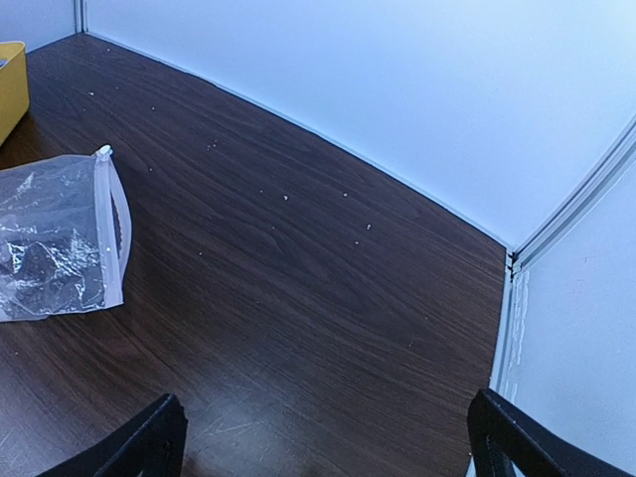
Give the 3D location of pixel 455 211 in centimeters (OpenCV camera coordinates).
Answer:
(22.0, -4.2, 52.9)

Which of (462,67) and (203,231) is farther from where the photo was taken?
(462,67)

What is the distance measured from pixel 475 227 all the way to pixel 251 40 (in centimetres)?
48.9

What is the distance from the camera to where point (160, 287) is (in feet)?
0.989

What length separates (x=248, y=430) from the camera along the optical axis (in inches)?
9.67

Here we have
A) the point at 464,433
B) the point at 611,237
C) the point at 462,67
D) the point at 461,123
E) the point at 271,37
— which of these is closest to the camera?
the point at 464,433

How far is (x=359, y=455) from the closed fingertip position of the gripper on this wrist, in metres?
0.217

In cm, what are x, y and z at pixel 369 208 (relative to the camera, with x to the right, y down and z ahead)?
(6.3, -3.9, 45.8)

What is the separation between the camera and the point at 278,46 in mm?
493

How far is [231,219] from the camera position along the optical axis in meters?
0.380

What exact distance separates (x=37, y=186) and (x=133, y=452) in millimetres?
403

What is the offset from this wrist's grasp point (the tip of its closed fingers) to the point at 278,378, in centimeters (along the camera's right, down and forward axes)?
(-4.1, 7.3, 19.1)

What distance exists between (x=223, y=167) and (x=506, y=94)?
40.3 centimetres

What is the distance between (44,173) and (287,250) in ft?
1.028

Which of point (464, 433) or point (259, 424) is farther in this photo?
point (464, 433)

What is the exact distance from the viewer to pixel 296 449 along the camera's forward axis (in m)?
0.246

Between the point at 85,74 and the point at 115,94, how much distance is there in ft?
0.434

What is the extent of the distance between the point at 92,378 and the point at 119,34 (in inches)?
30.38

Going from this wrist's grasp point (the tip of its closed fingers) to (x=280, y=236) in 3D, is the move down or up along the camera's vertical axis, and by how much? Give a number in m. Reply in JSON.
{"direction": "up", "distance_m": 0.055}

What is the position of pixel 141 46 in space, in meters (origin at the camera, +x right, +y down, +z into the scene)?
(-0.407, -0.427, 0.599)

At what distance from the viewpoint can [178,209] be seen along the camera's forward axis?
366mm

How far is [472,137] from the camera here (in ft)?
1.481

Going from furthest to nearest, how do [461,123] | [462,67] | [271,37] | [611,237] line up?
1. [271,37]
2. [461,123]
3. [462,67]
4. [611,237]

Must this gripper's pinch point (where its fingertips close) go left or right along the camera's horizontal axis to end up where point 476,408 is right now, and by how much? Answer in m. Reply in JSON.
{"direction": "right", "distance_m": 0.046}

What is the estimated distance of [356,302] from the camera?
1.173ft

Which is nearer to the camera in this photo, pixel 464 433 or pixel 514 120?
pixel 464 433

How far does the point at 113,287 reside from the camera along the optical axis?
22.5cm
